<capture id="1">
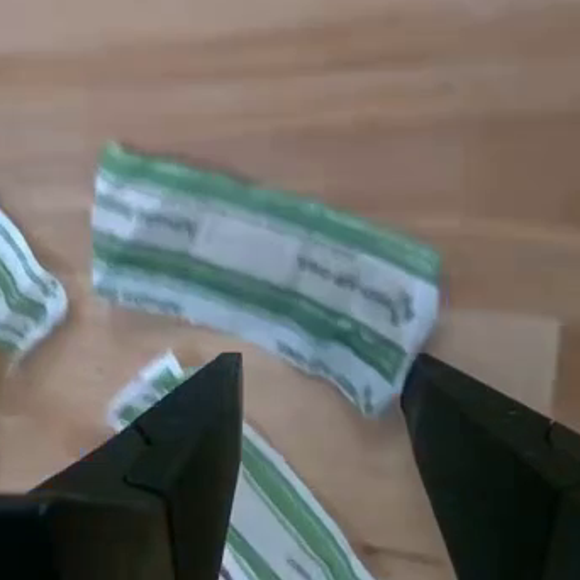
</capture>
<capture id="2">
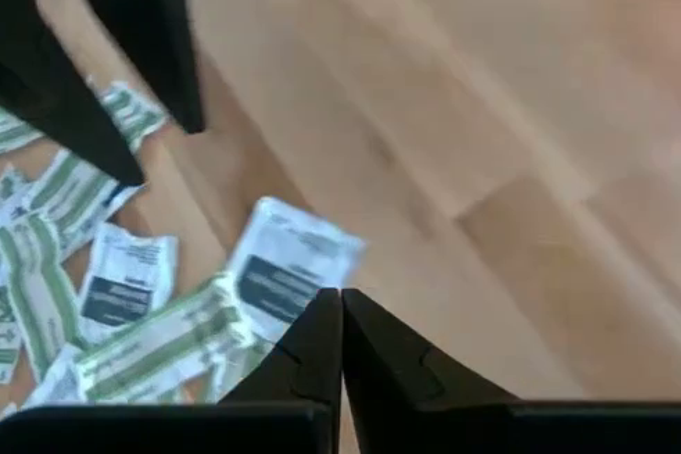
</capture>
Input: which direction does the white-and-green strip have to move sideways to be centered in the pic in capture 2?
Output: Right
